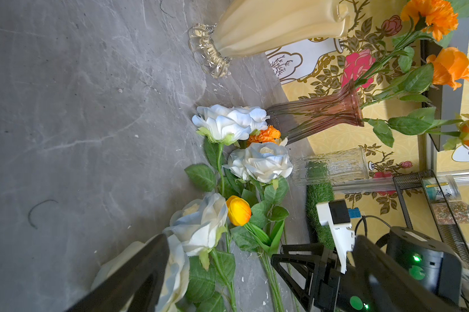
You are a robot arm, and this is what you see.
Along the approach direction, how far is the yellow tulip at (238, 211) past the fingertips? about 5.3 inches
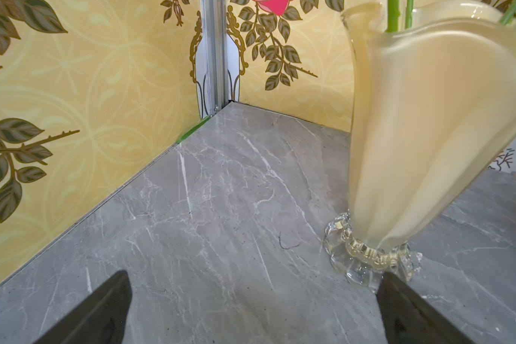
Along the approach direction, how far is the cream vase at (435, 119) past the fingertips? about 3.0 inches
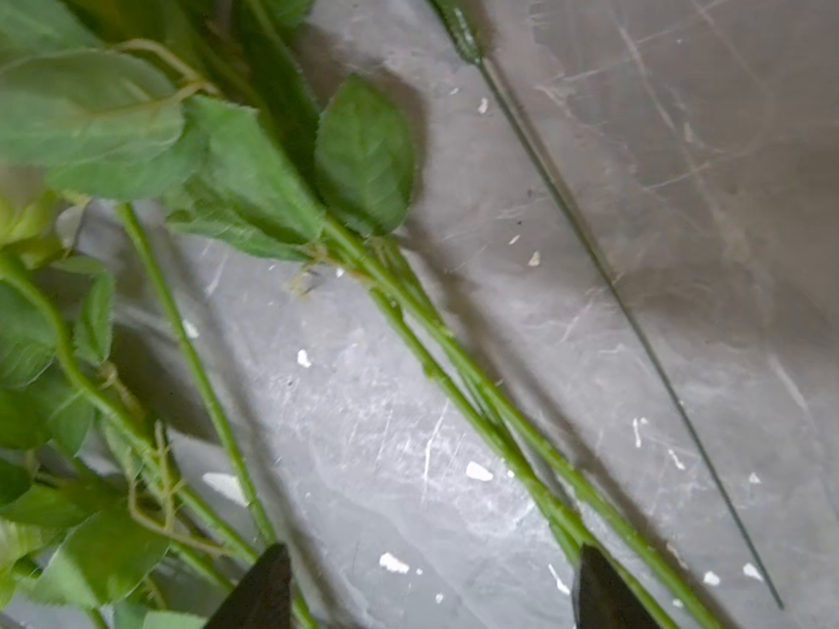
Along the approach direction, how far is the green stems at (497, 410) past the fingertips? about 3.0 inches
